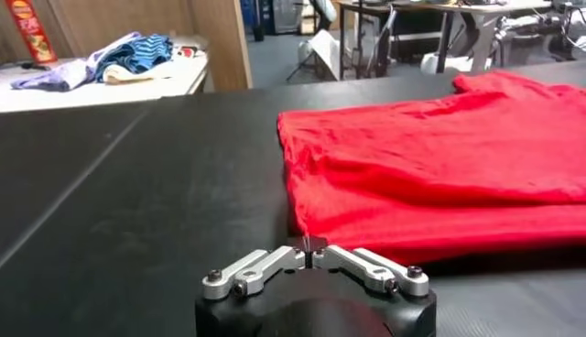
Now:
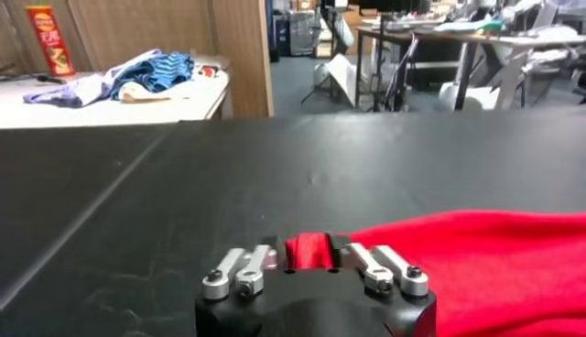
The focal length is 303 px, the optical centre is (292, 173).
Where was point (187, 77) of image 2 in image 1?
[167, 58]
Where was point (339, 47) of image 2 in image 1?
[322, 22]
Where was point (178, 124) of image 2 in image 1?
[160, 99]
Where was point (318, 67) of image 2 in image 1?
[302, 44]
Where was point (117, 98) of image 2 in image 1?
[102, 80]
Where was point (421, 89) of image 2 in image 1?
[405, 61]
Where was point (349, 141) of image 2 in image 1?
[311, 106]
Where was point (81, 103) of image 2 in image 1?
[69, 87]
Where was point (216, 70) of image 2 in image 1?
[195, 50]
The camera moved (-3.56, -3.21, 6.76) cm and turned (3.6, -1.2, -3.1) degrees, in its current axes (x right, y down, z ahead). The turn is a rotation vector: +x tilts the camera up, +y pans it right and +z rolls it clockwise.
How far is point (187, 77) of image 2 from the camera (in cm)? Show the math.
Match in image 1: (167, 58)
Lens distortion: small
Corrected for the turn = (167, 58) rotated by (-3.6, 1.2, 3.1) degrees = (183, 74)
Shift in x = 183 - 187 = -4 px, too small to triangulate
Depth by eye ~ 73.9 cm
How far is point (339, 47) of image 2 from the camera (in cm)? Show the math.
Match in image 1: (322, 22)
Lens distortion: small
Corrected for the turn = (322, 22) rotated by (-3.6, 1.2, 3.1) degrees = (335, 47)
Shift in x = 335 - 339 = -4 px, too small to triangulate
Depth by eye ~ 356.6 cm
